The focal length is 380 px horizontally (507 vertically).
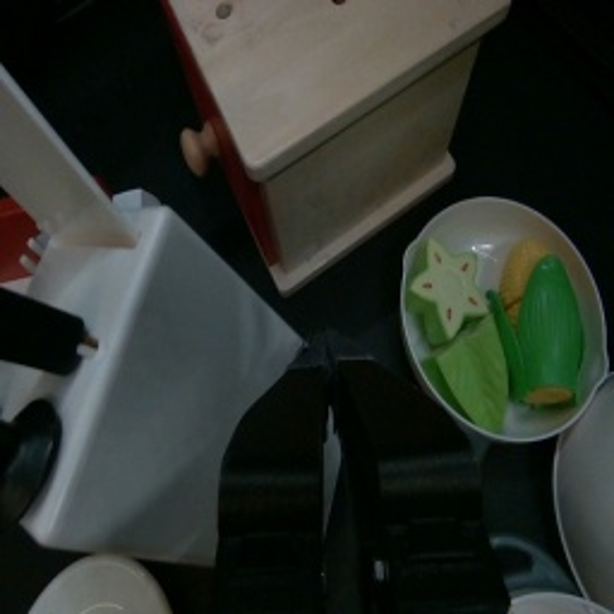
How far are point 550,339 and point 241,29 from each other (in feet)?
0.691

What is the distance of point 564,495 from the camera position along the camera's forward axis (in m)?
0.216

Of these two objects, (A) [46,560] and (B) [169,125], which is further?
(B) [169,125]

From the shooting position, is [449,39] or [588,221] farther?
[588,221]

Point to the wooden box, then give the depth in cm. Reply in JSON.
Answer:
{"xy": [334, 99], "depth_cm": 18.3}

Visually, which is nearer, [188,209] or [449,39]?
[449,39]

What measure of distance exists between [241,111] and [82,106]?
0.851 ft

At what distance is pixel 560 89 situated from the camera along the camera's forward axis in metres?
0.323

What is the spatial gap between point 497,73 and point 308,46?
0.747 ft

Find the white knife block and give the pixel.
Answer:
(181, 363)

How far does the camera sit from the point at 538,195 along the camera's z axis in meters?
0.293

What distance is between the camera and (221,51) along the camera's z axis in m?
0.195

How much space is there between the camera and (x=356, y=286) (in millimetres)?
280

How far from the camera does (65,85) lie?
364mm

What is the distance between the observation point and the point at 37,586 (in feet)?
0.782

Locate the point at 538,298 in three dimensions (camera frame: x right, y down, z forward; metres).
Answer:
(0.127, -0.003, 0.207)

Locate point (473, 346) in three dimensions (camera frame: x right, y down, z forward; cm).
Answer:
(10.1, 1.9, 23.0)

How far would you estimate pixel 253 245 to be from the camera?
0.296m

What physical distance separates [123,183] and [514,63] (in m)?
0.356
